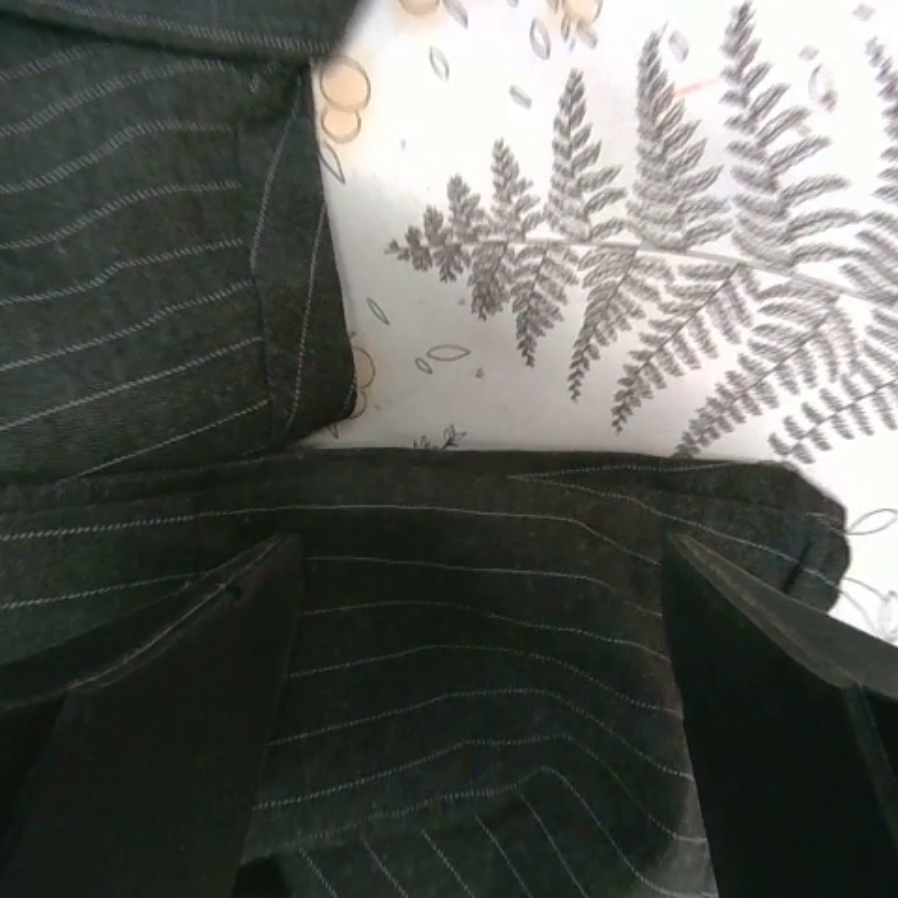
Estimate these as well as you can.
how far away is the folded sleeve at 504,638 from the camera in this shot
It's roughly 16 centimeters from the lens.
